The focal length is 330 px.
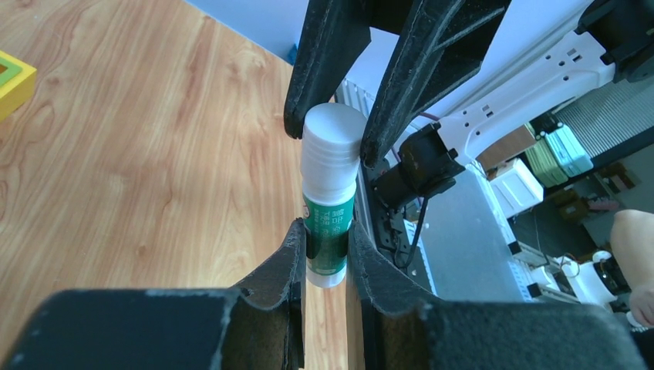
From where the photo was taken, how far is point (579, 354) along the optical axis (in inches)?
1.19

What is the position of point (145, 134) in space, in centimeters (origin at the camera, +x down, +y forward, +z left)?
(-5.5, 33.9, 19.2)

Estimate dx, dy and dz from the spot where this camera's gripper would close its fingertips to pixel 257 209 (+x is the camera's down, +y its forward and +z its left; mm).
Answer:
(7, 233, 85)

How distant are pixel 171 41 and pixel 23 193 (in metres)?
0.278

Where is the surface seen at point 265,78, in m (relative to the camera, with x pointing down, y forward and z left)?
(-0.177, 0.535, 0.108)

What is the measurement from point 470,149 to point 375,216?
165 millimetres

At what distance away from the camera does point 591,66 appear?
360 mm

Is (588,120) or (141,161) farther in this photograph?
(588,120)

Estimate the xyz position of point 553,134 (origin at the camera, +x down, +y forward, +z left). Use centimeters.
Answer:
(-64.6, 398.7, -265.7)

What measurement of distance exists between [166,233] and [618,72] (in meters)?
0.492

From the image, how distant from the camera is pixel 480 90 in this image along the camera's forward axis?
79.4cm

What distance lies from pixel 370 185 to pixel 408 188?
0.065 meters

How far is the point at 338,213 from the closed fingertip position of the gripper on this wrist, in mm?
32

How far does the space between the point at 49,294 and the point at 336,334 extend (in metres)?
0.254

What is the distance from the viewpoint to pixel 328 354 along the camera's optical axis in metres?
0.342

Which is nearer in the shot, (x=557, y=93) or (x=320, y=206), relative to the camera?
(x=320, y=206)

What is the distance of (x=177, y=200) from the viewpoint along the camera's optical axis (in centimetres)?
32.4

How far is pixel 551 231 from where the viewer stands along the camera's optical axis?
385.3cm

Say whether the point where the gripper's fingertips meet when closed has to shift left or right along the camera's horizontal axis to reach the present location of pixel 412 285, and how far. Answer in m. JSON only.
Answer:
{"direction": "right", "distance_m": 0.020}

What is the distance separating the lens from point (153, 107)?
364mm

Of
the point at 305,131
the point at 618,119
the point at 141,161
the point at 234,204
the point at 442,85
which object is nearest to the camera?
the point at 305,131

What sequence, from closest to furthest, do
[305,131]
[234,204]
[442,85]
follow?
[305,131] < [442,85] < [234,204]

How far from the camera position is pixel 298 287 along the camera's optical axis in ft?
0.258

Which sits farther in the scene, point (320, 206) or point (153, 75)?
point (153, 75)

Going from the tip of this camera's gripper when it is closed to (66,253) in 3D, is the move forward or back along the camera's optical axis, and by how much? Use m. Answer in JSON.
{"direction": "forward", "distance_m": 0.094}

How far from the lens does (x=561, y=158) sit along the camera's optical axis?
3.864 m

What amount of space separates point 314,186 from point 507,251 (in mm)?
850
